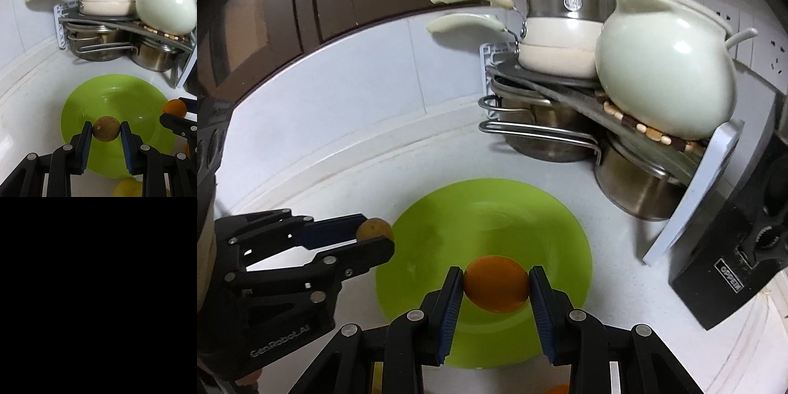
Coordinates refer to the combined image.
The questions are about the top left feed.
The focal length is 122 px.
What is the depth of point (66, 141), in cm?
18.0
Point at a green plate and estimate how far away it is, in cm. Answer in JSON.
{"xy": [75, 110], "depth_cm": 22.8}
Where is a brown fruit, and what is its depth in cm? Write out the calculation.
Pixel: (106, 128)
Opposite edges: (106, 115), (106, 142)
Size in the image = 142 - 115 = 27 px
Actual size ≈ 2.7 cm
Distance = focal length · actual size / size in the image = 122 · 2.7 / 27 = 12.2 cm
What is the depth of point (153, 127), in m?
0.217
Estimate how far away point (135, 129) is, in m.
0.217
